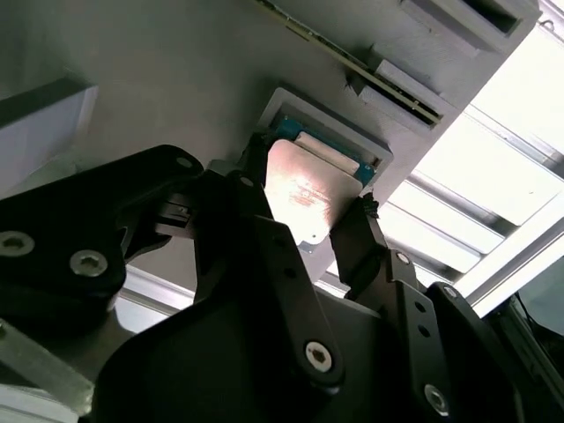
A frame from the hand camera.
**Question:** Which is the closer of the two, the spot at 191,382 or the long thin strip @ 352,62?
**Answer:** the spot at 191,382

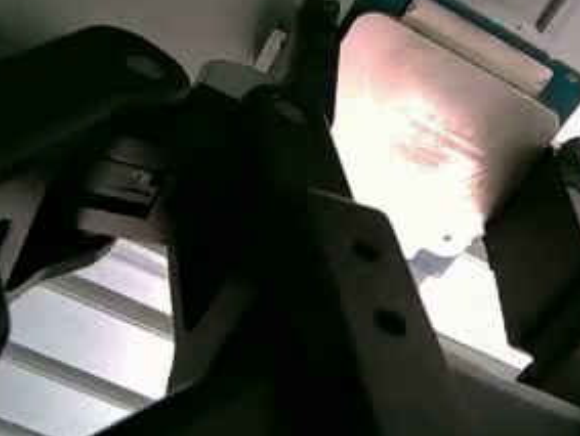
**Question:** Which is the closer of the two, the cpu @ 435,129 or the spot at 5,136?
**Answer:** the spot at 5,136

